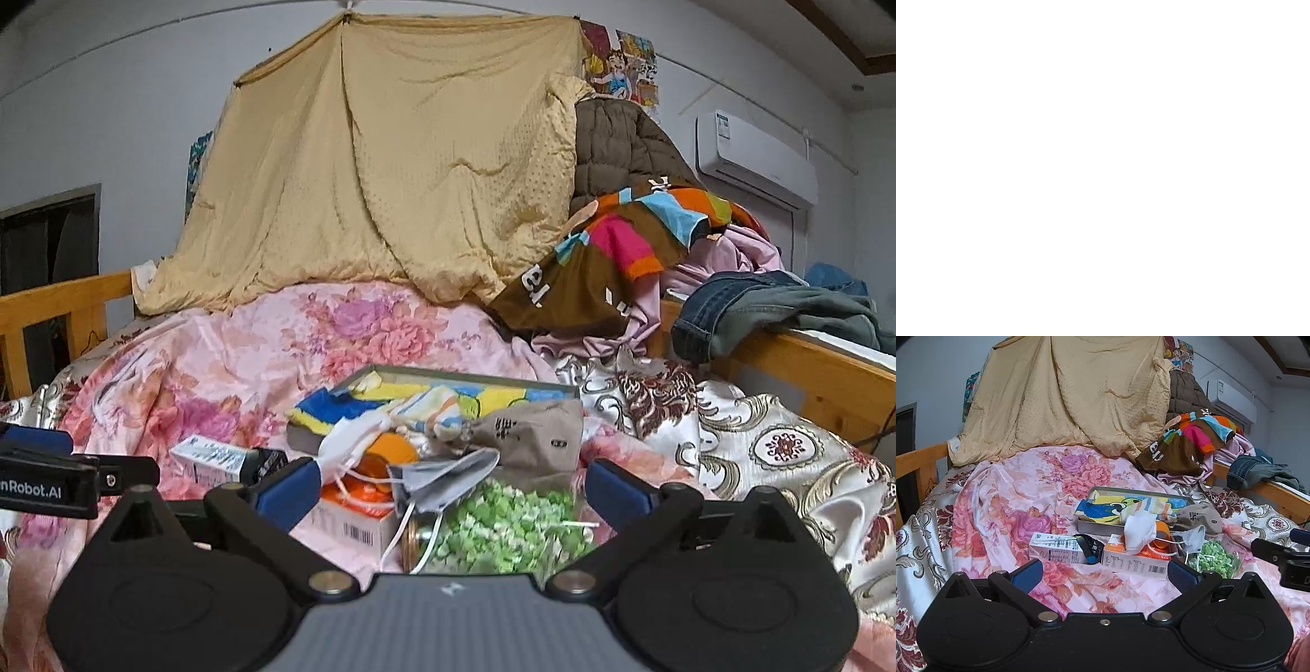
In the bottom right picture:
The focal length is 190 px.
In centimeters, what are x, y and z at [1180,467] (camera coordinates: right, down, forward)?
(30.8, -19.1, 73.8)

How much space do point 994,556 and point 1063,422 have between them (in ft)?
2.831

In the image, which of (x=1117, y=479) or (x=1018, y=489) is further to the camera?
(x=1117, y=479)

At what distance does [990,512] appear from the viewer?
32.6cm

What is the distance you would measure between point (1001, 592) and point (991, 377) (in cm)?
132.9

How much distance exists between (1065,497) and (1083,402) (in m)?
0.663

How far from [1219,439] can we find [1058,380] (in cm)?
92.7

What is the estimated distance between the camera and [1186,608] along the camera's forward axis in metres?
0.064

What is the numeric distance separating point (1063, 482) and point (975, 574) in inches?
22.78

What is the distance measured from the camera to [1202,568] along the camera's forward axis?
0.315 m

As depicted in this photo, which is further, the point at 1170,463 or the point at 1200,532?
the point at 1170,463

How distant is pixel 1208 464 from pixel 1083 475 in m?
0.533

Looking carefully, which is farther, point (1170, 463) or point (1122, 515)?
point (1170, 463)

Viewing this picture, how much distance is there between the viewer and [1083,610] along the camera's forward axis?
0.223 m

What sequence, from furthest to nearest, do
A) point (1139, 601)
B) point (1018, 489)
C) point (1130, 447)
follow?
point (1130, 447) > point (1018, 489) > point (1139, 601)

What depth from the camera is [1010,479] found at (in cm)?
56.4

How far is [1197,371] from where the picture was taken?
4.197 feet

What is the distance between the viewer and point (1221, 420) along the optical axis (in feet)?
2.405

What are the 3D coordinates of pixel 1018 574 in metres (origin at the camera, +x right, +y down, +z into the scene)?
(-0.052, 0.035, 0.103)

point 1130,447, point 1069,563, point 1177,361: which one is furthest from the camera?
point 1177,361

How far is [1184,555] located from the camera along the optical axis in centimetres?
31.8

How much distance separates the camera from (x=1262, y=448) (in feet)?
6.333

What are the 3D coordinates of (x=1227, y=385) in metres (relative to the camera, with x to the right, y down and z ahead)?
(1.156, -1.230, 1.250)
